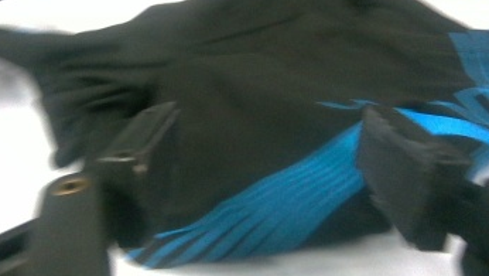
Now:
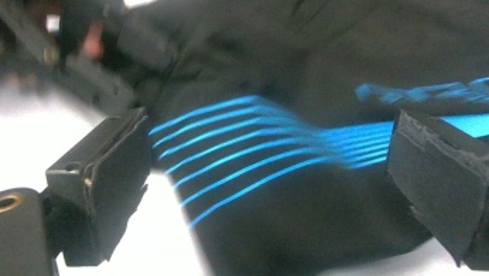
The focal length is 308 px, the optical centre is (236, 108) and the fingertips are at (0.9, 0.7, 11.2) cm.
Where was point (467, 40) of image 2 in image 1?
[411, 66]
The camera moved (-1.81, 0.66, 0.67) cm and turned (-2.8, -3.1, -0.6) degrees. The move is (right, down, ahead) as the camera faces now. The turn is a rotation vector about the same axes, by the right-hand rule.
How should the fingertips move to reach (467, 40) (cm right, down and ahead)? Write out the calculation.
In image 1: (411, 66)
Lens distortion: small
With the camera's turn undone = (411, 66) rotated by (2.8, 3.1, 0.6) degrees = (436, 51)
Disparity in x = 436 - 467 = -31 px
Pixels from centre = 436 - 236 = 200 px
Depth = (focal length * move right - pixels from centre * move ahead) / disparity = (308 * (-1.81) - 200 * 0.67) / (-31) = (-557.48 - 134) / (-31) = -691.48 / (-31) = 22.3 cm
Right of the camera = (x - centre x) * depth / focal length = (467 - 236) * 22.3 / 308 = 16.7 cm
Down from the camera = (y - centre y) * depth / focal length = (40 - 108) * 22.3 / 308 = -4.9 cm
Offset = (right, down, depth) - fingertips = (16.7, -4.9, 22.3) - (0.9, 0.7, 11.2) = (15.8, -5.6, 11.1) cm
Is that point where the fingertips would close? no
